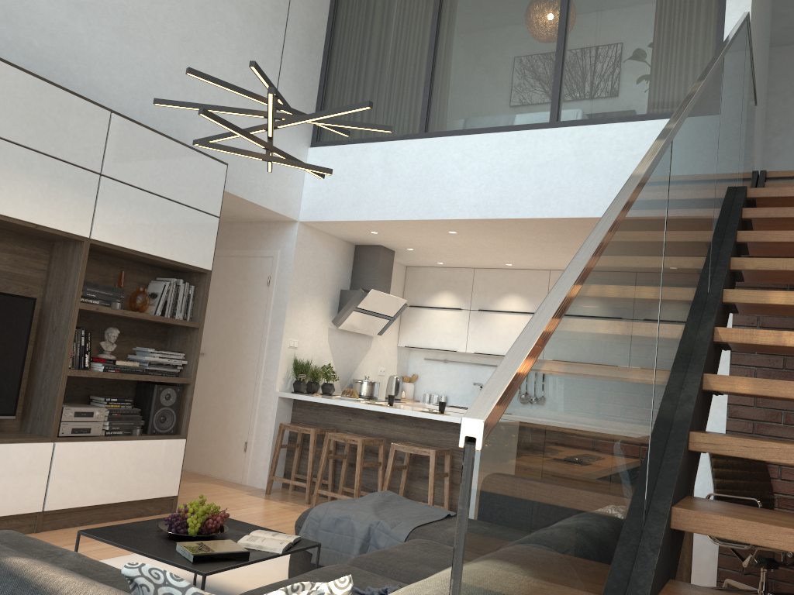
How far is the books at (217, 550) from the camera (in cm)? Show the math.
Endpoints: (177, 552), (246, 549)
Physical size ≈ 26.4 cm
Size in the image = sqrt((246 - 177)^2 + (552 - 549)^2) = 69 px
Focal length ≈ 690 px
Distance = focal length * physical size / size in the image = 690 * 26.4 / 69 = 264.0 cm
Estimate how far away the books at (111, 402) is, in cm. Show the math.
Endpoints: (90, 400), (132, 402)
Physical size ≈ 27.3 cm
Size in the image = sqrt((132 - 90)^2 + (402 - 400)^2) = 42 px
Distance = focal length * physical size / size in the image = 690 * 27.3 / 42 = 448.5 cm
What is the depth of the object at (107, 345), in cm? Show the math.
Endpoints: (111, 326), (106, 359)
Physical size ≈ 21.1 cm
Size in the image = sqrt((111 - 106)^2 + (359 - 326)^2) = 33 px
Distance = focal length * physical size / size in the image = 690 * 21.1 / 33 = 441.2 cm
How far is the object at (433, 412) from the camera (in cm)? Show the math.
Endpoints: (412, 409), (450, 413)
Physical size ≈ 30.3 cm
Size in the image = sqrt((450 - 412)^2 + (413 - 409)^2) = 38 px
Distance = focal length * physical size / size in the image = 690 * 30.3 / 38 = 550.2 cm
